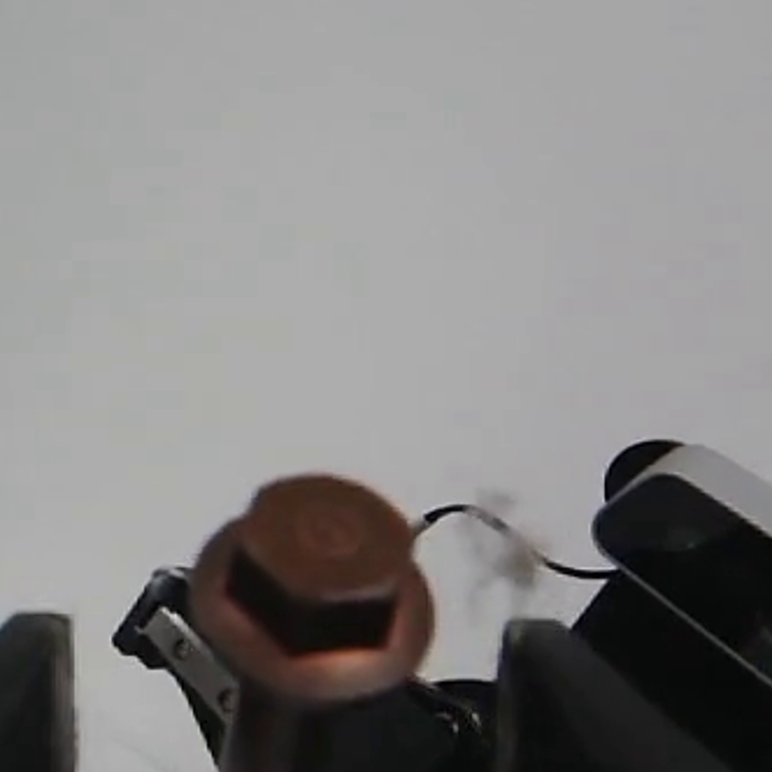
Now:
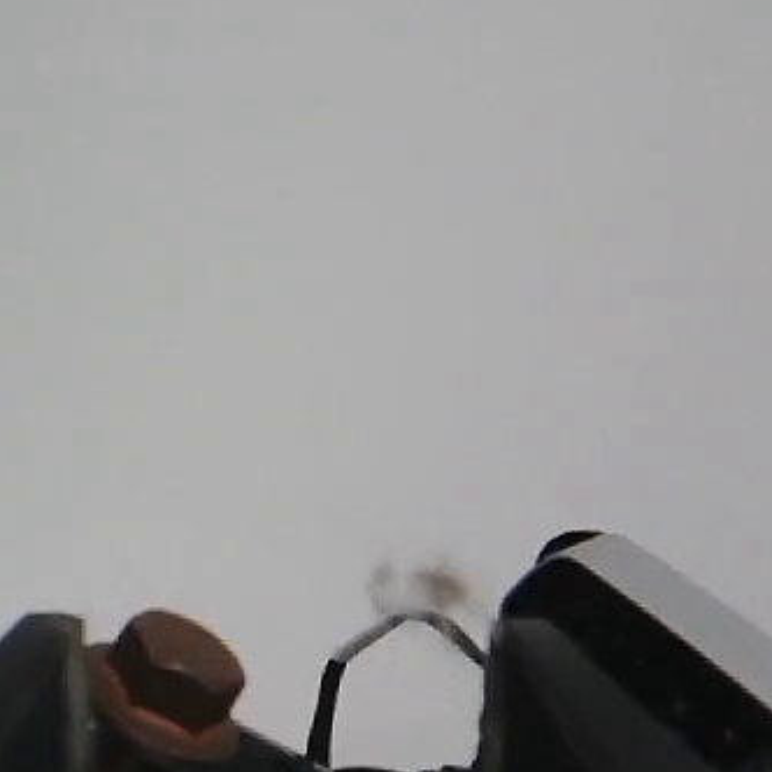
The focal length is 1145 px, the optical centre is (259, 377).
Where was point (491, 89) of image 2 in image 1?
[560, 56]
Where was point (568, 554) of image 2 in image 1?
moved
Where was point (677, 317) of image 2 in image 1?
[729, 289]
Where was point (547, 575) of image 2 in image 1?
moved
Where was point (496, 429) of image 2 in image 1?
[542, 391]
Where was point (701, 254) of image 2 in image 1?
[756, 228]
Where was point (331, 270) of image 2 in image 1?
[390, 228]
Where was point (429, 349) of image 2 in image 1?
[480, 310]
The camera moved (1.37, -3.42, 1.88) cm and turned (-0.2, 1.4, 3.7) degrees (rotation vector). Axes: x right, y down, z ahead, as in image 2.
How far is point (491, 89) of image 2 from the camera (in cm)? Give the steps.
In image 1: (560, 56)
Lens distortion: small
Without the rotation = (560, 56) rotated by (0.2, -1.4, -3.7) degrees = (509, 36)
Shift in y = 36 − 89 = -53 px
Pixels from centre = 36 − 377 = -341 px
Depth = (focal length × move down − pixels from centre × move ahead) / shift = (1145 × (-3.42) − (-341) × 1.88) / (-53) = (-3915.9 − (-641.08)) / (-53) = -3274.82 / (-53) = 61.8 cm
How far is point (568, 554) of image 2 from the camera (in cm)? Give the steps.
In image 1: it moved, so can't triangulate
Estimated depth ≈ 21.1 cm
